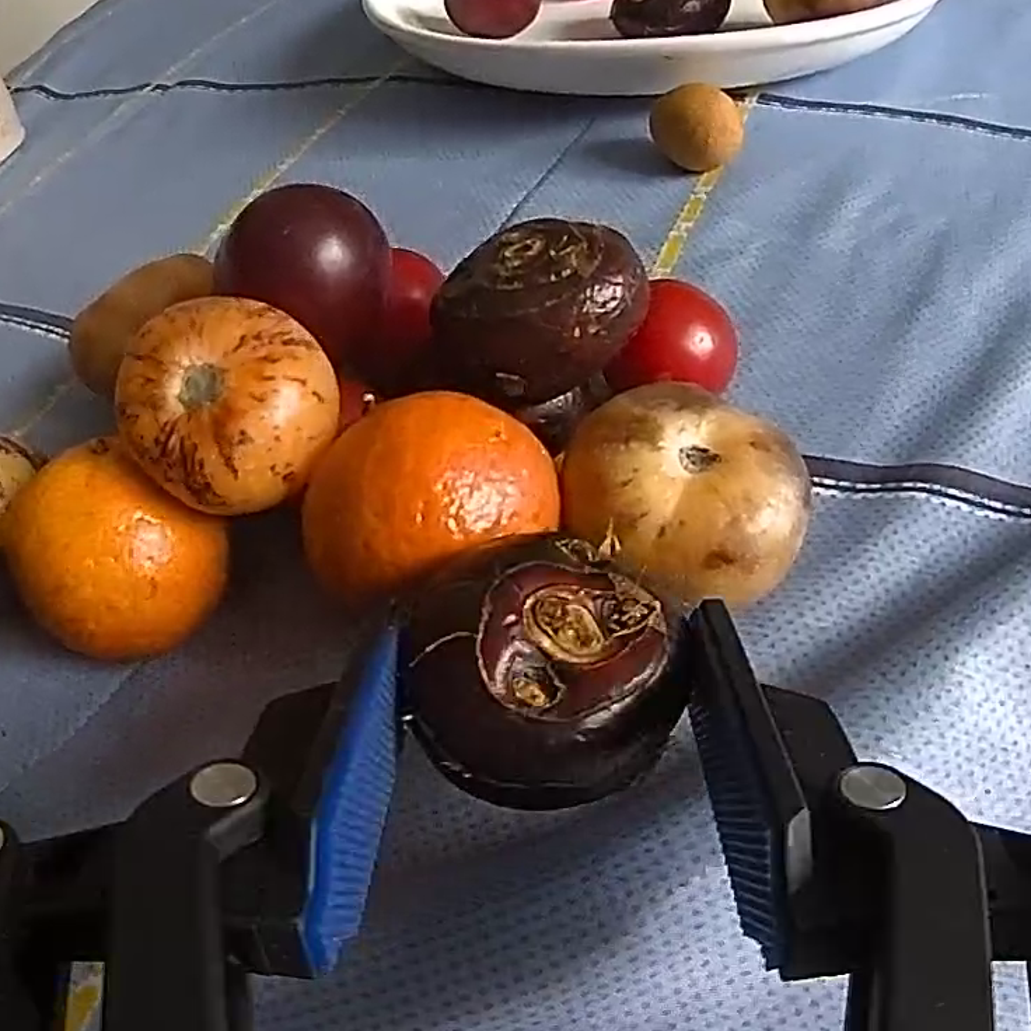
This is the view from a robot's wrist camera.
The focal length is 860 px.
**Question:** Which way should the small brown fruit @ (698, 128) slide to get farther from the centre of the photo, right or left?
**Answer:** right

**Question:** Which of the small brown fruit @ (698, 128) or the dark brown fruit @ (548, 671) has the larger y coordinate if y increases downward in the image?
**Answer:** the dark brown fruit

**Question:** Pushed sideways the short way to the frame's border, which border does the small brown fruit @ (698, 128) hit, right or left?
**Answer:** right

